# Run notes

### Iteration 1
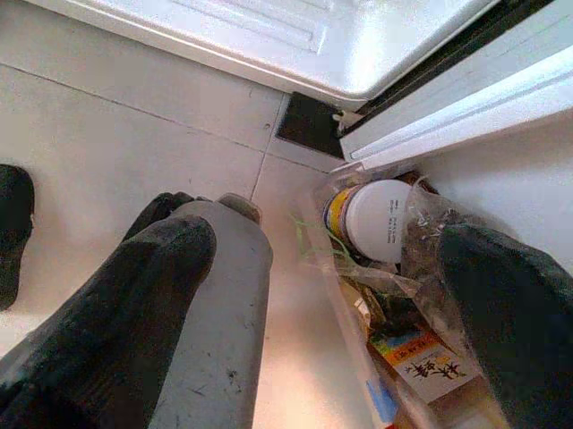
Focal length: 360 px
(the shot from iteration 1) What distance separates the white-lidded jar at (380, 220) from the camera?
Close to 26.6 centimetres.

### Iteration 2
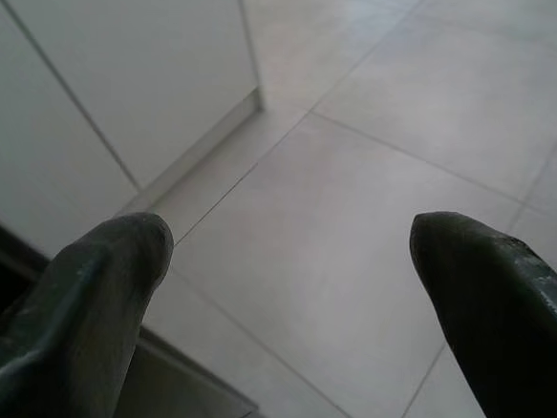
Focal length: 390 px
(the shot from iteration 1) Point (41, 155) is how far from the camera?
The depth is 49.0 centimetres.
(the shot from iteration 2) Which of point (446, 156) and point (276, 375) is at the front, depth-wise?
It looks like point (276, 375) is nearer.
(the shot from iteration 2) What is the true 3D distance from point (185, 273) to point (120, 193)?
I'd say 23.1 centimetres.
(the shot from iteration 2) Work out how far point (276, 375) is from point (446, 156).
approx 63.7 centimetres
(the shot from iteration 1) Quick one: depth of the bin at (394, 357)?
Its depth is about 26.7 centimetres.
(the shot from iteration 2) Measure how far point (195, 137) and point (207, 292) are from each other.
About 37.0 centimetres apart.
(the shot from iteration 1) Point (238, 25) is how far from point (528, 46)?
My estimate is 33.3 centimetres.
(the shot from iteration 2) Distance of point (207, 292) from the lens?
About 85.3 centimetres from the camera.
